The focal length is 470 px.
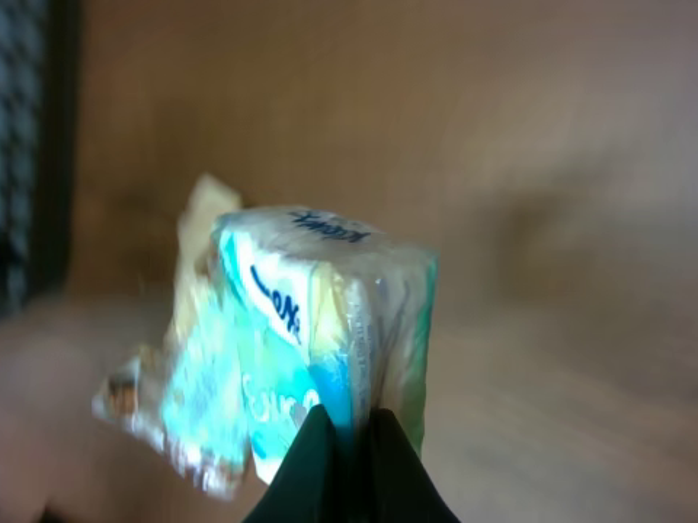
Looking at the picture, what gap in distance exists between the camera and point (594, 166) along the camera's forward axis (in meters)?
0.257

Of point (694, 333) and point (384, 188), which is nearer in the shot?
point (694, 333)

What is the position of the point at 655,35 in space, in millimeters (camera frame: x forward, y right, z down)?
(238, 161, -119)

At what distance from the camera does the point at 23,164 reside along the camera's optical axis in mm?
421

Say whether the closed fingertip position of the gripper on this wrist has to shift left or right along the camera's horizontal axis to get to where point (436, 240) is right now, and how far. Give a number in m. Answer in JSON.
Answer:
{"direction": "right", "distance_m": 0.054}

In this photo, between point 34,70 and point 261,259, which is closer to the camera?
point 261,259

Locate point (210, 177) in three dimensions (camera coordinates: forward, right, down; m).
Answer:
(0.388, -0.113, -0.068)

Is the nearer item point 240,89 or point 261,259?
point 261,259

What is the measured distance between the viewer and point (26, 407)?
21.58 inches

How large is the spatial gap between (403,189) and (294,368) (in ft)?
0.731

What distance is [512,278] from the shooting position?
283 millimetres

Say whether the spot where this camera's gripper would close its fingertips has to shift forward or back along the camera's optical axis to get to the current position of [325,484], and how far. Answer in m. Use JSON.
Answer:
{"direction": "back", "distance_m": 0.027}

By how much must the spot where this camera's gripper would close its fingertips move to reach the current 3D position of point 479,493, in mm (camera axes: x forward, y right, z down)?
(209, 82, 117)

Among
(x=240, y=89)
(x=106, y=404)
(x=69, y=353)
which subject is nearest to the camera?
(x=240, y=89)

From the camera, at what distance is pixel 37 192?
0.440 m

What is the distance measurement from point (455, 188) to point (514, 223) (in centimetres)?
4.2

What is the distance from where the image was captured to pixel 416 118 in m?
0.303

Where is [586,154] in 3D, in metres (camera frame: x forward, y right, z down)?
(0.258, 0.134, -0.060)

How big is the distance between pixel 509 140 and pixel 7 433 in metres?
0.646

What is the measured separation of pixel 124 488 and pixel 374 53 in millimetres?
471

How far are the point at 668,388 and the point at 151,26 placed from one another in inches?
18.29

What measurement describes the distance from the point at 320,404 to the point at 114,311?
0.427 m

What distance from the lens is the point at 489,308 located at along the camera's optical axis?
291mm

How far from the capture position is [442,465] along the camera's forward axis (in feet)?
1.032

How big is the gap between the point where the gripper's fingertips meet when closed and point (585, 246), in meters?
0.217

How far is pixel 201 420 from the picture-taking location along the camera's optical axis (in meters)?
0.340

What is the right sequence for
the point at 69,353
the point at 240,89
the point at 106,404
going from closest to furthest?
1. the point at 240,89
2. the point at 106,404
3. the point at 69,353
